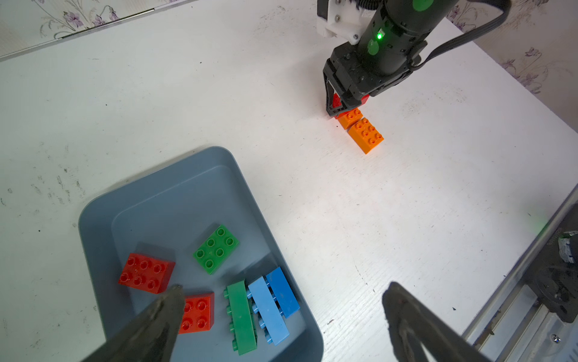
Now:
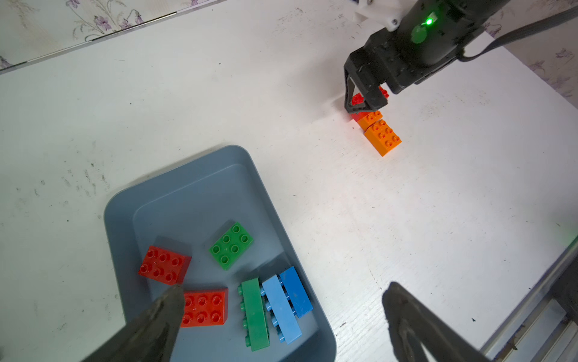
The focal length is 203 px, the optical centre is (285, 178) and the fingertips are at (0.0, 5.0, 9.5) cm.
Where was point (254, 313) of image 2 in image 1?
[241, 316]
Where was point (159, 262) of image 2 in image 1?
[140, 270]
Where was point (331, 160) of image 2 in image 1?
[316, 159]
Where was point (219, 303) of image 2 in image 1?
[204, 308]
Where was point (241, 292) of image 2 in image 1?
[227, 296]
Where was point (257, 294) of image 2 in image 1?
[244, 297]
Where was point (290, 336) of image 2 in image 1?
[277, 337]
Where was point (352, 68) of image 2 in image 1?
[330, 72]
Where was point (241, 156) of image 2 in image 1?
[224, 157]
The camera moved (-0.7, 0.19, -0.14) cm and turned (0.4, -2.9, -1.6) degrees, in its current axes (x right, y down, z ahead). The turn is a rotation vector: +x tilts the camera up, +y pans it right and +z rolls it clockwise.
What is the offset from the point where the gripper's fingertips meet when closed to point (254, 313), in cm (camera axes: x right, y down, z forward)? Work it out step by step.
Same point in image 1: (241, 316)
Lens distortion: small
Without the rotation = (241, 316) rotated by (-0.4, 2.9, 1.6) degrees = (248, 316)
Disparity in x = 248 - 254 = -6 px, too small to triangulate
Depth: about 22.0 cm
Right of the camera: about -3.4 cm
Down from the camera: about 13.7 cm
Offset = (right, down, depth) - fingertips = (-3.4, 13.7, 22.0) - (0.0, 5.0, 9.5) = (-3.4, 8.7, 12.5) cm
Would the fingertips close on that exact spot? no
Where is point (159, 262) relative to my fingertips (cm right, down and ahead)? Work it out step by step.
Same point in image 1: (140, 270)
Lens distortion: small
Without the rotation = (140, 270) rotated by (-0.4, 2.9, 1.6) degrees = (152, 265)
Disparity in x = 152 - 159 = -7 px, too small to triangulate
Depth: about 24.4 cm
Right of the camera: about -15.2 cm
Down from the camera: about 9.6 cm
Offset = (right, down, depth) - fingertips = (-15.2, 9.6, 24.4) - (0.0, 5.0, 9.5) = (-15.2, 4.6, 14.9) cm
Would the fingertips close on that exact spot? no
